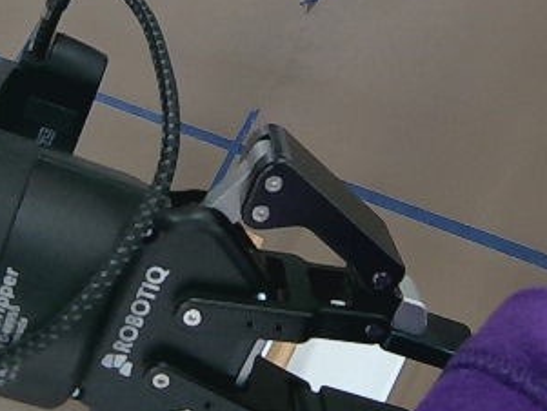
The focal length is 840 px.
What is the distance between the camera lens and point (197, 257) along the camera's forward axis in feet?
0.826

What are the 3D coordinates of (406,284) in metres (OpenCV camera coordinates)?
(0.044, 0.026, 0.284)

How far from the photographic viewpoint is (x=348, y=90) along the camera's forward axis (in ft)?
2.401

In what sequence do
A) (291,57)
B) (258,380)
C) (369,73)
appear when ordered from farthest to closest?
(291,57)
(369,73)
(258,380)

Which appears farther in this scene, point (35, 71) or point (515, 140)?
point (515, 140)

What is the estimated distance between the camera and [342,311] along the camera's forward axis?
27.6 cm

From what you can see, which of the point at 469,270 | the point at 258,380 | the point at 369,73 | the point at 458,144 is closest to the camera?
the point at 258,380

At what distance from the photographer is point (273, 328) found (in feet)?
0.876

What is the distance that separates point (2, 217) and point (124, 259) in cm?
3.5

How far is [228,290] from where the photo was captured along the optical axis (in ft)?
0.854

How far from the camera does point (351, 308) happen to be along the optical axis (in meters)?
0.278

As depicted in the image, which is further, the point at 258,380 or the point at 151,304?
the point at 258,380

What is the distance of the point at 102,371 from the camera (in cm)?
26.2

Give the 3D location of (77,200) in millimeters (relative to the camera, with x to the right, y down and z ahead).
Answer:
(-56, -1, 241)

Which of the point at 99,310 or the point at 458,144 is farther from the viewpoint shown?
the point at 458,144

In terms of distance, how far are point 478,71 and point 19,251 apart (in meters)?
0.505

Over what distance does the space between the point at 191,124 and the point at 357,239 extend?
0.572 meters

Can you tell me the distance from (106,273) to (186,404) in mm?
56

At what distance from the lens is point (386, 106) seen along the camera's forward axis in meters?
0.703

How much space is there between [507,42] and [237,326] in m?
0.474

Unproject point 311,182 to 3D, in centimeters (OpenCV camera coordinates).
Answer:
(1.2, -0.7, 25.5)

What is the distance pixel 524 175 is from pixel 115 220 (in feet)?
1.426

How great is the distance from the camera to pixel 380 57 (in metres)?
0.725
